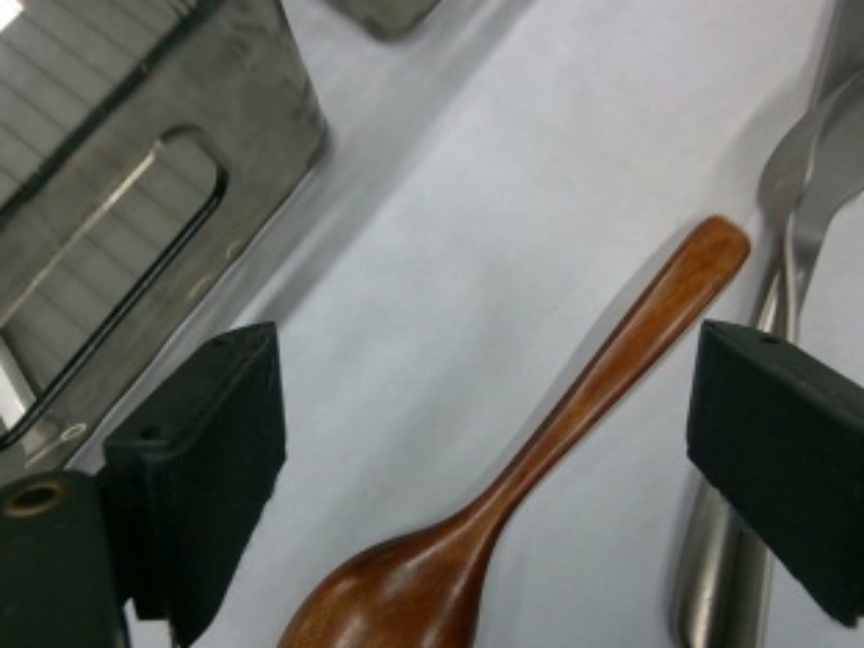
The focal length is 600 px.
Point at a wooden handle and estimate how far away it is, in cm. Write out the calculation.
Pixel: (699, 270)
Endpoints: (496, 514), (735, 227)
Size in pixels = √((735 − 496)² + (514 − 227)²) = 373 px
Real size ≈ 10.2 cm
Distance from the camera = focal length × real size / size in pixels = 600 × 10.2 / 373 = 16.4 cm
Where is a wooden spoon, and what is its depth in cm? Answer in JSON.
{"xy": [397, 599], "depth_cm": 15.1}
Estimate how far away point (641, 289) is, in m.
0.171
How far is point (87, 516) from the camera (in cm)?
6.0
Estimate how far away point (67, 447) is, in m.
0.159
